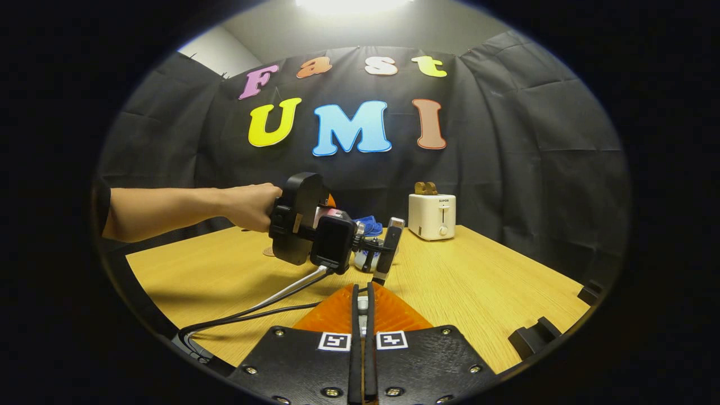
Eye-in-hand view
Operator: Which is nearer in depth, pixel (244,246) or pixel (388,308)? Tell me briefly.
Robot: It's pixel (388,308).
Operator: From the camera, how far is pixel (286,333)? Tell me briefly.
Robot: 2.4 inches.
Operator: Depth estimate for pixel (464,232), please. Tell me briefly.
Robot: Roughly 24.5 inches from the viewpoint.
Operator: Which is further off, pixel (235,135) or pixel (430,193)? Tell me briefly.
Robot: Pixel (235,135), it's more distant.
Operator: For this image, is pixel (403,295) less than 20 inches away from the camera? True or false?
Robot: True.
Operator: Straight-line distance, pixel (464,232) to pixel (388,308)? Tell me briefly.
Robot: ~25.8 inches
Operator: Find the real distance, not the image one, between pixel (235,135) and pixel (403,295). Tell me briefly.
Robot: Around 43.5 inches.
